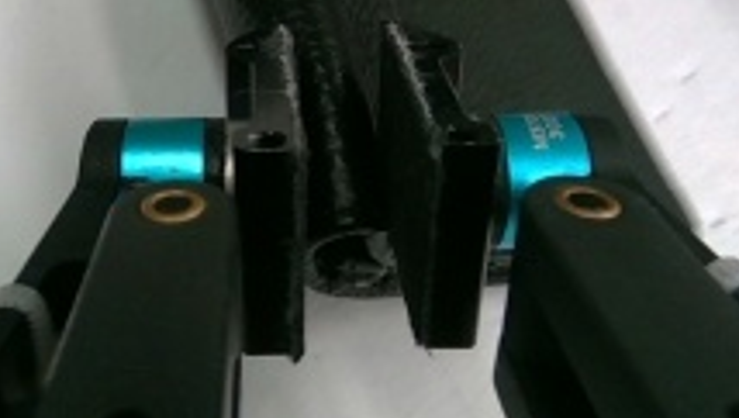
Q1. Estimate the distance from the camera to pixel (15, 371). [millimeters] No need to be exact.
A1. Around 64 mm

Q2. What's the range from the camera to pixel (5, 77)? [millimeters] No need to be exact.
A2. Around 130 mm

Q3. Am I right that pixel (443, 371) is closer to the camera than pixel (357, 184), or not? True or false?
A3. False

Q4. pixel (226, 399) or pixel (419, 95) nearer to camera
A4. Pixel (226, 399)

